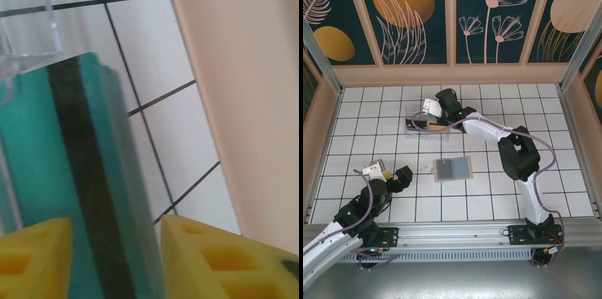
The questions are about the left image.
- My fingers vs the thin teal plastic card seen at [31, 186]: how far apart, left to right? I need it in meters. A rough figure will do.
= left 0.03
